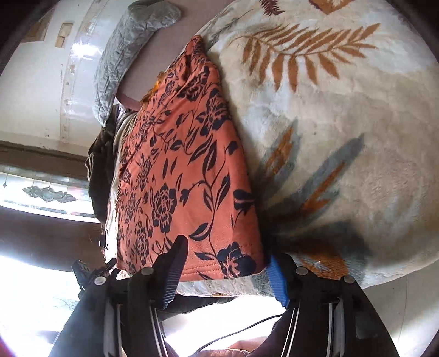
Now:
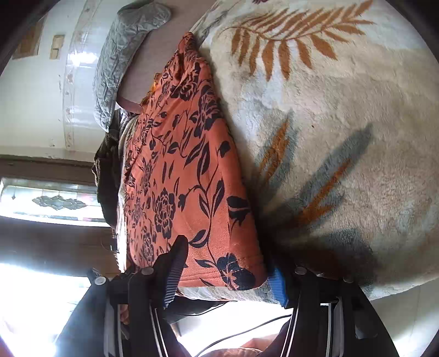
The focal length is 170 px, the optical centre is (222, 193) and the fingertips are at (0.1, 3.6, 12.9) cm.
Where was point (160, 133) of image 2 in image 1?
[162, 131]
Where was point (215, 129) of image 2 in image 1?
[224, 129]
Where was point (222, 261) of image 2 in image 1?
[223, 253]
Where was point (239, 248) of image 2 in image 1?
[242, 236]
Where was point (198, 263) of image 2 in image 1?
[197, 256]
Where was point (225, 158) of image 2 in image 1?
[233, 156]
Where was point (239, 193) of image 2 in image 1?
[245, 187]
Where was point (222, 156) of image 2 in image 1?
[230, 154]
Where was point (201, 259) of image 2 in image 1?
[201, 252]
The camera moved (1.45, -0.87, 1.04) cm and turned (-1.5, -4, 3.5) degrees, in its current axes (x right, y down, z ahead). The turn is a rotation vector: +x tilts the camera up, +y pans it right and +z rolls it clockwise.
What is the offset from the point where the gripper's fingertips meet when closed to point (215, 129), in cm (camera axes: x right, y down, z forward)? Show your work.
Match in image 1: (224, 129)
Lens distortion: small
With the camera's turn undone = (224, 129) rotated by (1.5, 4, -3.5) degrees = (232, 123)
Shift in x = 232 - 215 = 17 px
Pixels from centre = 232 - 222 = 10 px
Depth = (focal length · move right - pixels from centre · move ahead) / shift = (170 · 1.45 - 10 · 1.04) / 17 = (246.5 - 10.4) / 17 = 236.1 / 17 = 13.9 cm
Right of the camera ≈ -0.6 cm
Down from the camera ≈ -5.5 cm
From the fingertips = (right, down, depth) - fingertips = (-0.6, -5.5, 13.9) - (0.1, 3.6, 12.9) = (-0.7, -9.1, 1.0) cm
Between the fingers? no
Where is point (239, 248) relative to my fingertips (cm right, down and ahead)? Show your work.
Match in image 1: (242, 236)
Lens distortion: small
With the camera's turn undone = (242, 236) rotated by (1.5, 4, -3.5) degrees = (256, 230)
Shift in y = 230 - 248 = -18 px
Pixels from centre = 230 - 193 = 37 px
Depth = (focal length · move down - pixels from centre · move ahead) / shift = (170 · (-0.87) - 37 · 1.04) / (-18) = (-147.9 - 38.48) / (-18) = -186.38 / (-18) = 10.4 cm
Right of the camera ≈ 1.1 cm
Down from the camera ≈ 3.5 cm
From the fingertips = (right, down, depth) - fingertips = (1.1, 3.5, 10.4) - (0.1, 3.6, 12.9) = (1.0, -0.1, -2.5) cm
Between the fingers? yes
